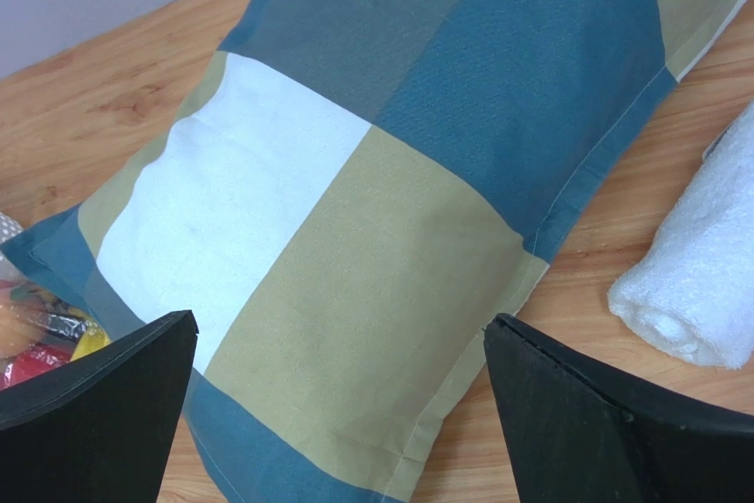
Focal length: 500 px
**Question:** Advance the TCP 0.19 metres along its approach direction: would it remain short of the rolled white towel at (735, 241)? Reply YES or NO.
**Answer:** NO

**Question:** Estimate how far the rolled white towel at (735, 241) sits to the left or right of the gripper tips. (Unit: metres) Leave out the unit. Positive means right.
**Answer:** 0.225

